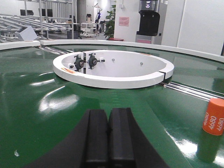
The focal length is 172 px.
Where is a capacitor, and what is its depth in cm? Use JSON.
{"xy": [213, 117], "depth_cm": 39.2}
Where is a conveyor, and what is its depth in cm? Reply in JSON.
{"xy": [42, 115], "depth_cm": 43.1}
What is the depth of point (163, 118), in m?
0.458
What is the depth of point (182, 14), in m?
3.193
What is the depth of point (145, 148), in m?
0.083
